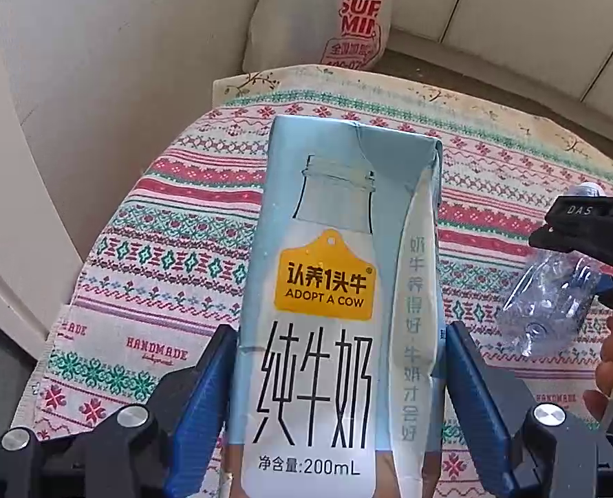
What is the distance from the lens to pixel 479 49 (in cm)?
85.2

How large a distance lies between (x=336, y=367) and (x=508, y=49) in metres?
0.99

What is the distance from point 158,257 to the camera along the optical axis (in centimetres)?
28.6

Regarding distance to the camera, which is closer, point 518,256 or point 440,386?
point 440,386

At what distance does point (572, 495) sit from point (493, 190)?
0.36 meters

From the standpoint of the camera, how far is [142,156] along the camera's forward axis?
54.1cm

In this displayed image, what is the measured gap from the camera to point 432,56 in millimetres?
912

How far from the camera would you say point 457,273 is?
31.3 centimetres

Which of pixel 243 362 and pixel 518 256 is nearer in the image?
pixel 243 362

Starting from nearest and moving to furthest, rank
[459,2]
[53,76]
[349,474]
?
[349,474] < [53,76] < [459,2]

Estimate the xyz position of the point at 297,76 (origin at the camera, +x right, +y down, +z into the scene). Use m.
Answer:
(-0.012, -0.185, 0.430)

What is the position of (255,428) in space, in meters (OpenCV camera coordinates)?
(-0.013, 0.043, 0.096)

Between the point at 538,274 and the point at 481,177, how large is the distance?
0.14 meters

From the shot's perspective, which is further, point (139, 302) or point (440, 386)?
point (139, 302)

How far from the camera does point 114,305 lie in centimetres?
25.9

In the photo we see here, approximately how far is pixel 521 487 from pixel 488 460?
0.045ft

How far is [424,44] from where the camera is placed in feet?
2.93

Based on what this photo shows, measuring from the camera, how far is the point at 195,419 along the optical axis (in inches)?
3.23

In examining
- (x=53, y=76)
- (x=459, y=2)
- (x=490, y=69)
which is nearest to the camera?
(x=53, y=76)

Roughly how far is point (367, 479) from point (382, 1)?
786mm

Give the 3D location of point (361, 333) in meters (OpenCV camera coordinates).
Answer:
(0.014, 0.021, 0.104)

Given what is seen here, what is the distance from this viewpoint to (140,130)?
1.681 feet

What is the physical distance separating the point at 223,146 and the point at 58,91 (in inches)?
6.74
